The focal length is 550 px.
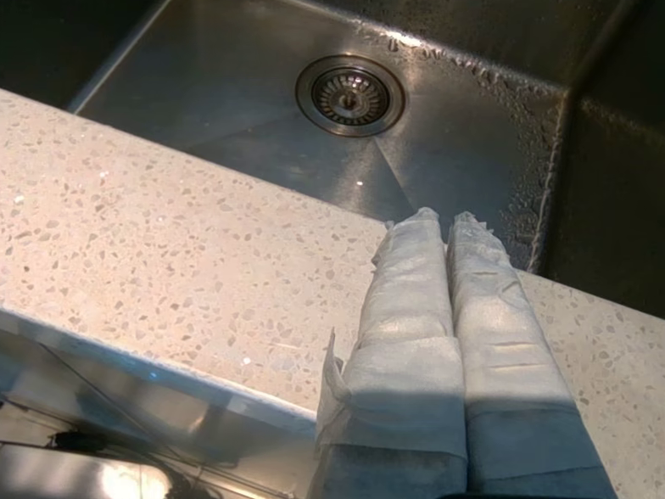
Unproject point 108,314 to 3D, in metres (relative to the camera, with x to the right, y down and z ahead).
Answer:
(-0.089, 0.026, 0.229)

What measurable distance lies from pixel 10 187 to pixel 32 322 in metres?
0.067

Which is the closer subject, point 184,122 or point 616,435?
point 616,435

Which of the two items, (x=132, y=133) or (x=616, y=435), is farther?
(x=132, y=133)

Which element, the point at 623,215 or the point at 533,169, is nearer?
the point at 623,215

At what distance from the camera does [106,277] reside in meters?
0.237

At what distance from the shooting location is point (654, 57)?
1.340ft

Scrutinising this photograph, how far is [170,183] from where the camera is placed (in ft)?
0.858

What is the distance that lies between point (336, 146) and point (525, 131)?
0.694ft

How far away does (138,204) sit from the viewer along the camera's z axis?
25.5cm

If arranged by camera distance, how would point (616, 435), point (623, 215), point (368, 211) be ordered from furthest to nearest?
1. point (368, 211)
2. point (623, 215)
3. point (616, 435)

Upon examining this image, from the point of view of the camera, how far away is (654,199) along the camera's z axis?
32.5 cm

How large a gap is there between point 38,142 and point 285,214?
119 millimetres

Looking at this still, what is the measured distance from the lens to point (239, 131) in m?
0.567

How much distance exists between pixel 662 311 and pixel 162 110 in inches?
19.27

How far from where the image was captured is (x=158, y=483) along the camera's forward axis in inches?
28.67

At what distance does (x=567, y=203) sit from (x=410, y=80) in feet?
0.768

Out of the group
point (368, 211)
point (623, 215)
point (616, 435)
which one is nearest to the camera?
point (616, 435)

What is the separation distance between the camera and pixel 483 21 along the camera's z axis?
1.947 ft

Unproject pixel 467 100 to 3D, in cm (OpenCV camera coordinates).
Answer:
(15.2, -16.7, 60.7)

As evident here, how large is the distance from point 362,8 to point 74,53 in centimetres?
30.7

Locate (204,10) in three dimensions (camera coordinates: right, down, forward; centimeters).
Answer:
(-14.3, -27.1, 64.4)

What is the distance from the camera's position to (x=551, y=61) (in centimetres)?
59.7
